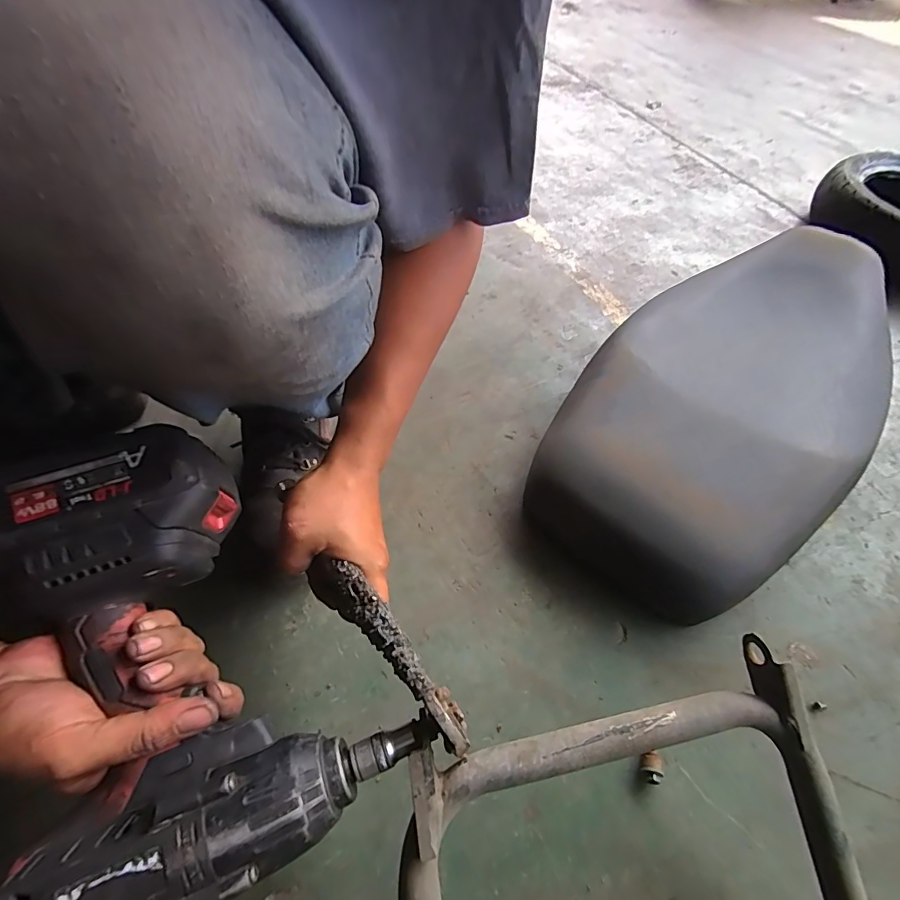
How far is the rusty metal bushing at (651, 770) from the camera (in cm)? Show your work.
Edge pixels: (653, 750), (652, 785)
Physical size: about 3.0 cm
Size in pixels = sqrt((653 - 652)^2 + (785 - 750)^2) = 35 px
Focal length: about 440 px
Depth = focal length * physical size / size in pixels = 440 * 3.0 / 35 = 37.7 cm
